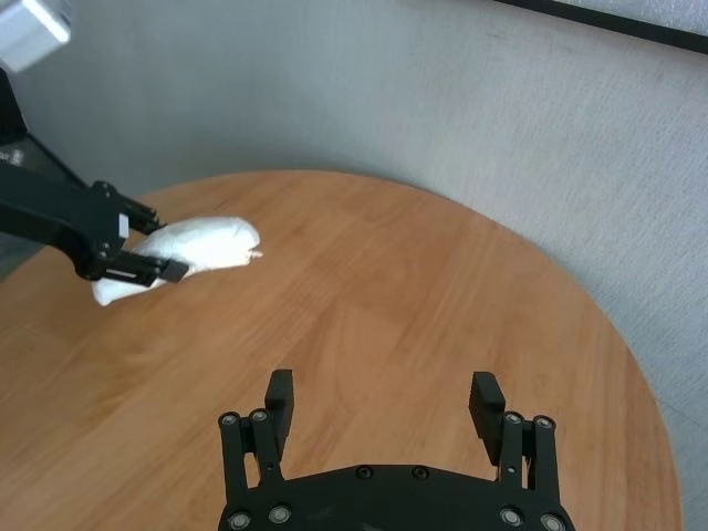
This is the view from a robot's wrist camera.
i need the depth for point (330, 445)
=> 31.3 cm
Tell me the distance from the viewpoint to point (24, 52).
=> 19.0 cm
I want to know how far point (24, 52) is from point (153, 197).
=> 34.2 cm
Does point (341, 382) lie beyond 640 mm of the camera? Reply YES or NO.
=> NO
